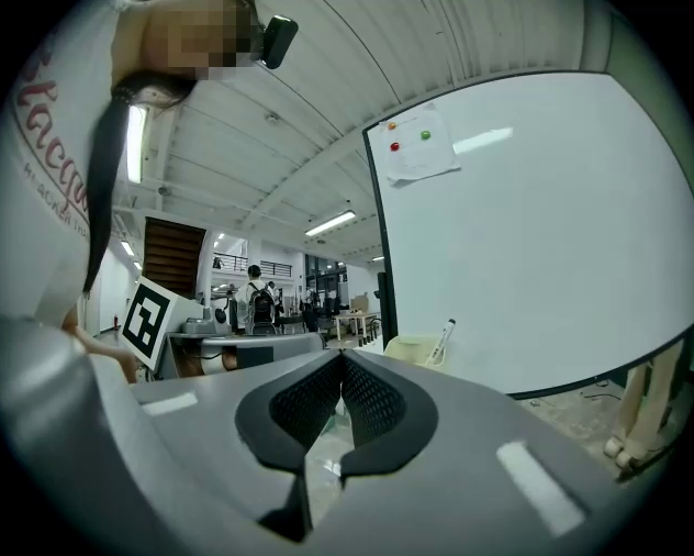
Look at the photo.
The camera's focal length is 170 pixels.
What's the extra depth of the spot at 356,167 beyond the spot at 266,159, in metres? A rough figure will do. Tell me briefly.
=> It's 0.3 m deeper.
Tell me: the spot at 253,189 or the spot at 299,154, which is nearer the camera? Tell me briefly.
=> The spot at 299,154, by the look of it.
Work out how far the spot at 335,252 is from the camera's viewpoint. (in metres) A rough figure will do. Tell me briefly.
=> Maybe 4.0 m.
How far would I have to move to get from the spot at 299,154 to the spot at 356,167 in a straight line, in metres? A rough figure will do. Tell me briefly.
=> Approximately 0.8 m.
